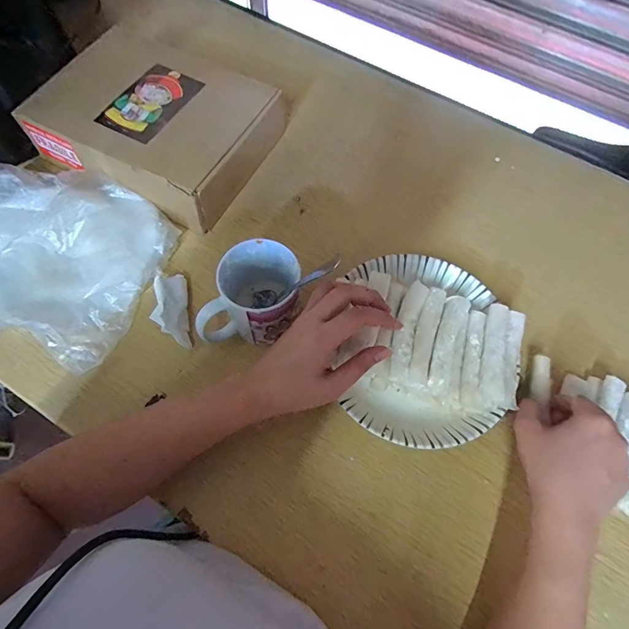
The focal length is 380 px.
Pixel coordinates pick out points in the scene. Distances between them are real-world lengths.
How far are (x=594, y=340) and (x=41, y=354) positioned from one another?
633 millimetres

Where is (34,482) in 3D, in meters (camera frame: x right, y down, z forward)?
(-0.224, 0.134, 0.302)

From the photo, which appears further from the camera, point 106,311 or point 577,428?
point 106,311

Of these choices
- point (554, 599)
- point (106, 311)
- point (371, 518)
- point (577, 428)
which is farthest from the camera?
point (106, 311)

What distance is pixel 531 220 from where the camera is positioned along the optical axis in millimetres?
517

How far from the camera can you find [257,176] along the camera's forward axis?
52.5cm

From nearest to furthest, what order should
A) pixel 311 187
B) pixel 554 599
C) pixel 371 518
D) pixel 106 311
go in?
pixel 554 599 → pixel 371 518 → pixel 106 311 → pixel 311 187

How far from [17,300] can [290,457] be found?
1.162 ft

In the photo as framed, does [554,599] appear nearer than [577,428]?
Yes

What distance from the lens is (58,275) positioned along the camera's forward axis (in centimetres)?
44.3

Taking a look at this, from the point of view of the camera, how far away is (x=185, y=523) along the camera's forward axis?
35.9cm

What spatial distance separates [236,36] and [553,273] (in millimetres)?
607

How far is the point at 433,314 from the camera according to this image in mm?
405

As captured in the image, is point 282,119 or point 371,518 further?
point 282,119

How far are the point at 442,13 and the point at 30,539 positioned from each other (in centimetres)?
133.5

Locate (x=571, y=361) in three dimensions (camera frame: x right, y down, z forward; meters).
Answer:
(0.299, 0.055, 0.441)

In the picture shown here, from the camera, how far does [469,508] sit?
0.373 m

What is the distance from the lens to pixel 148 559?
0.260 m

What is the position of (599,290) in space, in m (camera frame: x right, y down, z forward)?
(0.358, -0.030, 0.476)

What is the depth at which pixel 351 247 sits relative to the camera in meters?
0.493

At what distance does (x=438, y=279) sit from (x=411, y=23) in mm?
1012

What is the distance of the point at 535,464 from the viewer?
1.070 feet

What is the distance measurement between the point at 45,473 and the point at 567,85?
1352 millimetres
